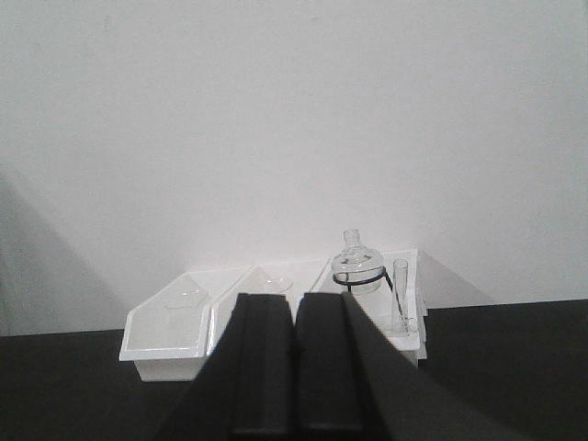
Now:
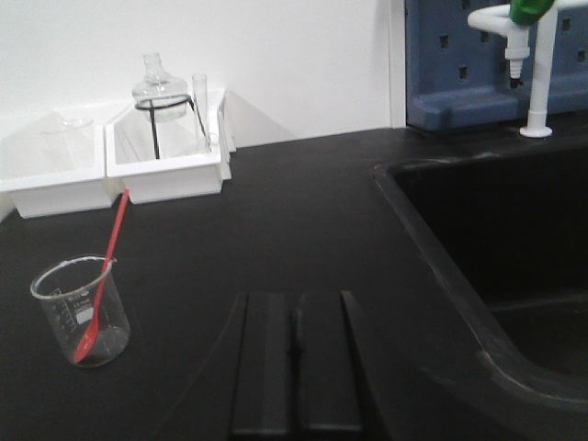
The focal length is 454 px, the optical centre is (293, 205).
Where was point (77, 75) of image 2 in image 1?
[281, 237]
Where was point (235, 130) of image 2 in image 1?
[427, 293]
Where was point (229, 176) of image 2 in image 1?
[425, 356]
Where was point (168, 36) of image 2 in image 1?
[364, 203]
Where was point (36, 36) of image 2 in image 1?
[252, 205]
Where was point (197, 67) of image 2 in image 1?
[389, 230]
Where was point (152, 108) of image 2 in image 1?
[348, 283]
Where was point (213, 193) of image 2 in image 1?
hidden
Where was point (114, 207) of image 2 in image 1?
hidden
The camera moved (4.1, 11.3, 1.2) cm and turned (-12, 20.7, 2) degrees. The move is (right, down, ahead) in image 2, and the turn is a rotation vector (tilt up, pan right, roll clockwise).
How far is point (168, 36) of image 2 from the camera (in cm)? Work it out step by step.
In image 1: (364, 203)
Lens distortion: small
With the camera's turn undone = (364, 203) rotated by (12, -20.7, -2) degrees = (195, 105)
Disparity in y = 105 - 36 = 69 px
Pixels from centre = 105 - 205 = -100 px
Depth = (focal length * move down - pixels from centre * move ahead) / disparity = (454 * 11.3 - (-100) * 1.2) / 69 = (5130.2 - (-120)) / 69 = 5250.2 / 69 = 76.1 cm
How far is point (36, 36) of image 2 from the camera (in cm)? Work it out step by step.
In image 1: (252, 205)
Lens distortion: small
With the camera's turn undone = (252, 205) rotated by (12, -20.7, -2) degrees = (67, 107)
Disparity in y = 107 - 36 = 71 px
Pixels from centre = 107 - 205 = -98 px
Depth = (focal length * move down - pixels from centre * move ahead) / disparity = (454 * 11.3 - (-98) * 1.2) / 71 = (5130.2 - (-117.6)) / 71 = 5247.8 / 71 = 73.9 cm
